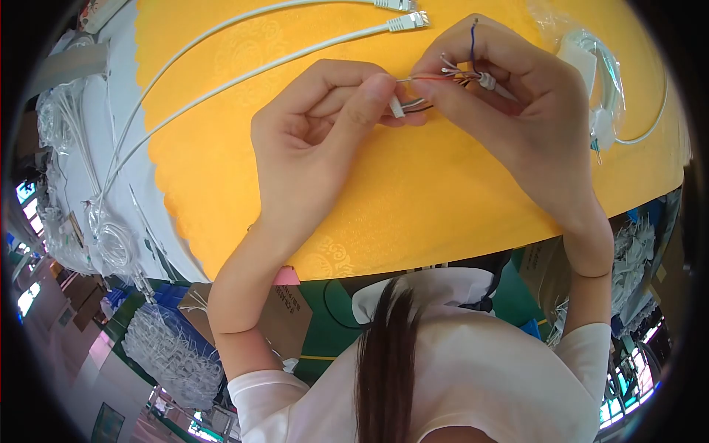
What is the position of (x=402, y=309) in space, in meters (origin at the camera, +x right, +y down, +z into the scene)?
(0.052, 0.098, 0.221)

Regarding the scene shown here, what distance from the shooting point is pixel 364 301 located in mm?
357

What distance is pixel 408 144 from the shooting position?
0.16 m

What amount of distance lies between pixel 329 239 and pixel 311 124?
0.381 feet

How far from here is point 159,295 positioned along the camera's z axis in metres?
1.34

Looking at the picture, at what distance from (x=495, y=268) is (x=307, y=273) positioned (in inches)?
11.93

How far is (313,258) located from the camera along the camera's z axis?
21.6 cm

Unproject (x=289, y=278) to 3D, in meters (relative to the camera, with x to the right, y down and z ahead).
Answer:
(-0.068, 0.067, 0.230)

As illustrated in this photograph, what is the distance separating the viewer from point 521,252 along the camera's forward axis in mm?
994

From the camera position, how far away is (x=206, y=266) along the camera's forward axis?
0.24 m

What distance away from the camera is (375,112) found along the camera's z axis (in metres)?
0.09

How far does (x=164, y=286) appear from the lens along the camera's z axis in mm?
1424

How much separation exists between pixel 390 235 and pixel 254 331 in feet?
0.67

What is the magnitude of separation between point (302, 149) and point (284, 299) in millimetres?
1130

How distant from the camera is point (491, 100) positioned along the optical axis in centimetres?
8.4

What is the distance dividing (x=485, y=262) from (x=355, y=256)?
238mm

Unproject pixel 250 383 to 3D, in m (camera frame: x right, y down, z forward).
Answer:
(-0.105, 0.170, 0.166)
